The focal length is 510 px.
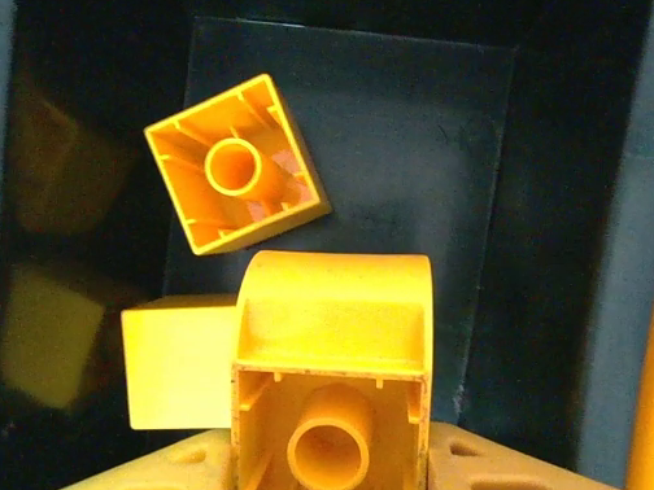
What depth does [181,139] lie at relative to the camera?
0.124 meters

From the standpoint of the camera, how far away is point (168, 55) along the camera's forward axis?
0.146m

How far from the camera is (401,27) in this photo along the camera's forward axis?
0.149 m

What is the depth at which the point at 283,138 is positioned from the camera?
13.5cm

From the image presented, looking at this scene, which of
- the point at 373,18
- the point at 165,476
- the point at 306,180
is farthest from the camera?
the point at 373,18

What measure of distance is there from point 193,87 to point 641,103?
123 millimetres

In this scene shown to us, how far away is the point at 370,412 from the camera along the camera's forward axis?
0.082 m

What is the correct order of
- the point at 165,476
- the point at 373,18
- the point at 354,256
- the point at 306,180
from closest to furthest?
the point at 165,476, the point at 354,256, the point at 306,180, the point at 373,18

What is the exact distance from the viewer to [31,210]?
0.096m

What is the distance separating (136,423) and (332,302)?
0.081 meters

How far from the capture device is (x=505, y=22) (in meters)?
0.137

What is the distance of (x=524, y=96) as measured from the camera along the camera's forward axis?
13.7cm

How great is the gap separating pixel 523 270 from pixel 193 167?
84 millimetres

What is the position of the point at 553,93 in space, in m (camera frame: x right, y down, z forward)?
(0.050, -0.033, 0.114)

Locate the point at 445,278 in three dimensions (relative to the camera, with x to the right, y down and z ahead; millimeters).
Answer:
(36, 10, 155)

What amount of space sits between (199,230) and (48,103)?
1.60 inches

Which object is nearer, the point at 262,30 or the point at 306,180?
the point at 306,180

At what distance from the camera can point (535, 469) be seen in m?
0.071

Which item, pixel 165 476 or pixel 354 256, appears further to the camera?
pixel 354 256

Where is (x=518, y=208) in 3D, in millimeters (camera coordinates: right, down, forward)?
(48, -9, 128)

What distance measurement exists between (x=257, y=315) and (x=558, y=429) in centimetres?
5.5

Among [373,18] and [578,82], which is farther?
[373,18]

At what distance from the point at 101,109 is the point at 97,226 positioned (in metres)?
0.027
